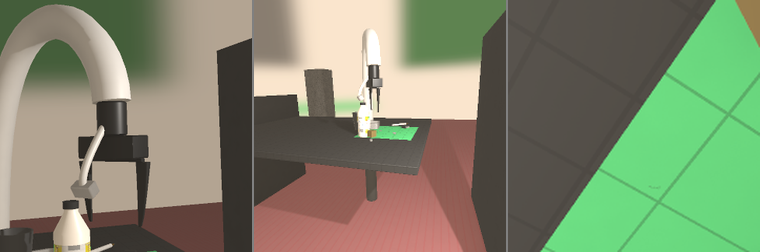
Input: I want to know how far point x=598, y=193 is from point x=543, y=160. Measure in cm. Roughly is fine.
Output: A straight line from point x=598, y=193 to point x=543, y=160 would be 3 centimeters long.
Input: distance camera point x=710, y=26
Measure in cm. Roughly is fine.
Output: In this image, the depth of point x=710, y=26 is roughly 20 centimeters.
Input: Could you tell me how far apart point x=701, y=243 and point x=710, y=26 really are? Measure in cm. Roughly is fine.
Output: As the crow flies, point x=701, y=243 to point x=710, y=26 is 11 centimeters.
